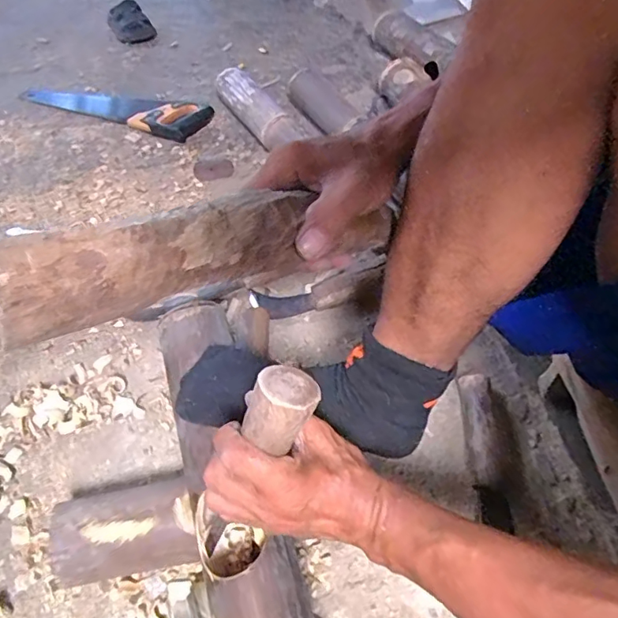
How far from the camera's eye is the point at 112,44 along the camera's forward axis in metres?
1.178

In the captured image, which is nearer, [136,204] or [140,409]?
[140,409]

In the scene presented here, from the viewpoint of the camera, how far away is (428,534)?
35.0 centimetres

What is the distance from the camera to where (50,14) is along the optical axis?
1291mm

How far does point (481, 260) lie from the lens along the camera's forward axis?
0.333 m

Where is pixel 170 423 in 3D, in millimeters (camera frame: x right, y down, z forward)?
(-169, 136, 599)

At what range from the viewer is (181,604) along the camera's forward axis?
1.577 ft

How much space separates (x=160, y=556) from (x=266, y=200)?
1.213 ft

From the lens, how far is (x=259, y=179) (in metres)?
0.327

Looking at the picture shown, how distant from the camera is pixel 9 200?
0.824 metres

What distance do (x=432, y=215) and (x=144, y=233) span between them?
0.188 m

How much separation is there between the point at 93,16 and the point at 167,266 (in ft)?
4.392

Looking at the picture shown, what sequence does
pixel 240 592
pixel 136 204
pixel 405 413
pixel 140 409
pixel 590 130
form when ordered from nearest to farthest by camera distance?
1. pixel 590 130
2. pixel 240 592
3. pixel 405 413
4. pixel 140 409
5. pixel 136 204

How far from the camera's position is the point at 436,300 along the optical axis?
369mm

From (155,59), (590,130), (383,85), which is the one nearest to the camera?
(590,130)

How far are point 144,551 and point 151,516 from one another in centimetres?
3.1

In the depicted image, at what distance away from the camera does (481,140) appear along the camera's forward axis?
0.291 meters

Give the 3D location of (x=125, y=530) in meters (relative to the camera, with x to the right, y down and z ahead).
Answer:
(-0.175, 0.207, 0.470)

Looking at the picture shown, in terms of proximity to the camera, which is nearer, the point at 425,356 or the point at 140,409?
the point at 425,356

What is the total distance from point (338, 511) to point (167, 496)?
0.204 meters

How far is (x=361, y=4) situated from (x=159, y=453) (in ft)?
3.988

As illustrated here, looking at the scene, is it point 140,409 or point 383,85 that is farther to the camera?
point 383,85

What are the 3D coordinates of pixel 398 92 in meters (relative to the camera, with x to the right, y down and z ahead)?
(0.159, -0.397, 0.930)
